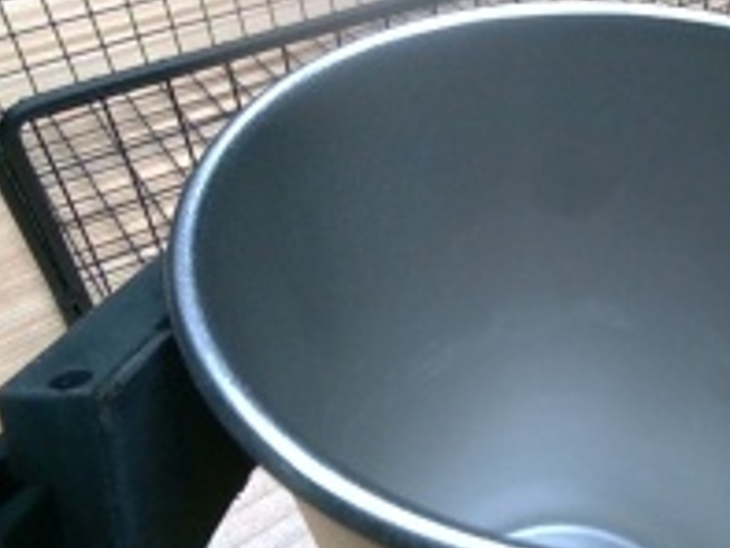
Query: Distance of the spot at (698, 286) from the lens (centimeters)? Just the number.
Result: 9.9
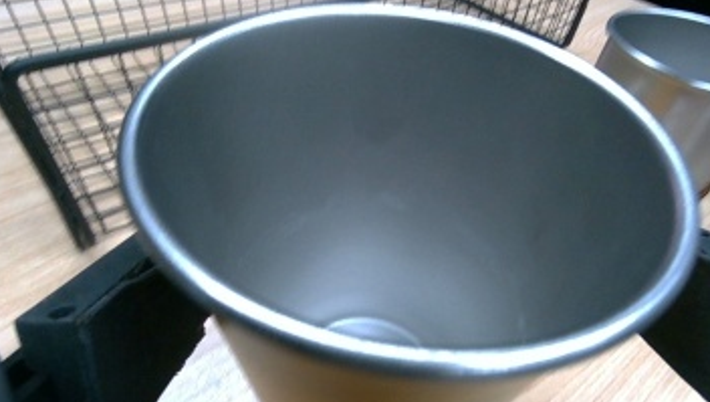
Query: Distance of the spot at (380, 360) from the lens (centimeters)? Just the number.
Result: 3.6
